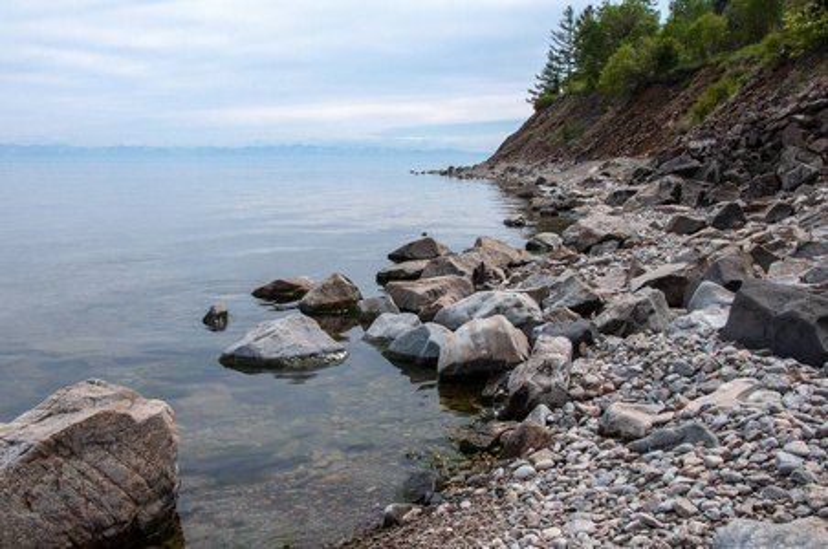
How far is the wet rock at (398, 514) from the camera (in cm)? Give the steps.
Opposite edges: (382, 517), (419, 509)
True size ~ 40.6 cm
Size in the image = sqrt((419 - 382)**2 + (517 - 509)**2) = 38 px
Focal length ~ 650 px
Distance = focal length * true size / size in the image = 650 * 40.6 / 38 = 694.5 cm
